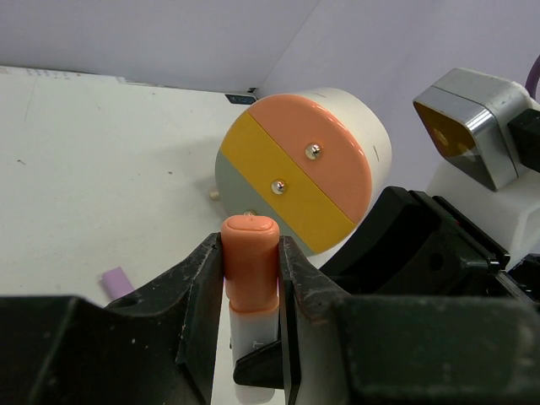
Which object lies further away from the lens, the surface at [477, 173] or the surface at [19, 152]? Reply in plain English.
That would be the surface at [19, 152].
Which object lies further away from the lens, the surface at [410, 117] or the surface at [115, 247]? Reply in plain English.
That would be the surface at [410, 117].
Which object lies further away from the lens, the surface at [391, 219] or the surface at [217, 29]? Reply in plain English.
That would be the surface at [217, 29].
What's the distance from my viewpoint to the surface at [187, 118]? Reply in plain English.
Somewhere near 67.4 centimeters.
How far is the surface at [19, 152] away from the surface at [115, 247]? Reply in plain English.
Roughly 17.8 centimeters.
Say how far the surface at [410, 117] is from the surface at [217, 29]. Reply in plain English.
The distance is about 45.9 centimeters.
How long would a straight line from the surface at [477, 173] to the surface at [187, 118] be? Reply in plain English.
I'd say 61.1 centimeters.
